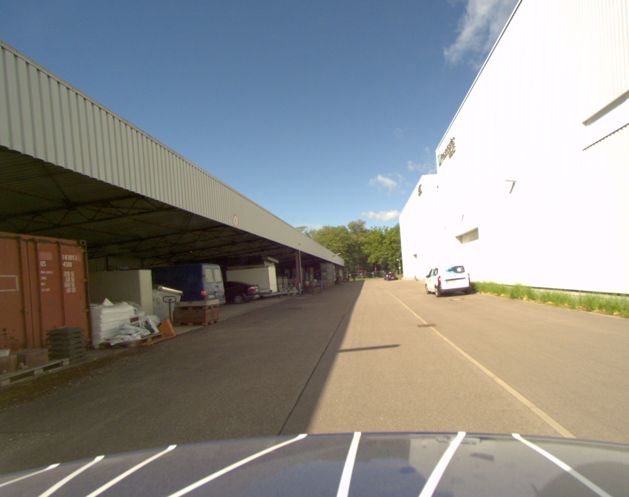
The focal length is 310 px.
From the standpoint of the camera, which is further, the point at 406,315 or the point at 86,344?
the point at 406,315

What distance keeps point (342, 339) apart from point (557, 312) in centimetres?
704

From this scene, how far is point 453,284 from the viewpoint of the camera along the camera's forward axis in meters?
15.2

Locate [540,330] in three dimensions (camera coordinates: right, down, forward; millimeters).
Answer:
(5905, 2098, 7104)

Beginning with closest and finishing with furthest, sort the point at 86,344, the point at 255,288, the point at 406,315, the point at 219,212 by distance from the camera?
the point at 86,344
the point at 406,315
the point at 219,212
the point at 255,288

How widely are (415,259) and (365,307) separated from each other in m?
42.7

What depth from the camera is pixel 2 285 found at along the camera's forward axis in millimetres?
6483

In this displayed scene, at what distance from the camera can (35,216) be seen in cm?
1422

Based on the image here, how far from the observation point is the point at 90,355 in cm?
789

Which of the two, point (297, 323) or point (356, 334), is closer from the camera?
point (356, 334)

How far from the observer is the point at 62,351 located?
21.2ft

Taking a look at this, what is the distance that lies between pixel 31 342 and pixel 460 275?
15679mm

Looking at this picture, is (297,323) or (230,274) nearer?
(297,323)

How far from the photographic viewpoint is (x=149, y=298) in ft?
35.1

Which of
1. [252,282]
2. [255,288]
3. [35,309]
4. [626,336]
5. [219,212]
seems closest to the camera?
[626,336]

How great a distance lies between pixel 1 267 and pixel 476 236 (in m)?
26.0

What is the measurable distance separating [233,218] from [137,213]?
5165 mm

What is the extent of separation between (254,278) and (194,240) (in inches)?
243

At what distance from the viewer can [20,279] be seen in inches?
267

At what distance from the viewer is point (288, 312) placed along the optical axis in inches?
569

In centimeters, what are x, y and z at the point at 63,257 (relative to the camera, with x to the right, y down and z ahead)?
(-539, 25, 768)

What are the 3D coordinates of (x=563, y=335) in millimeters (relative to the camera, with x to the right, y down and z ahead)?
(5818, 2011, 6269)

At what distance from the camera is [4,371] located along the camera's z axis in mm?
5630
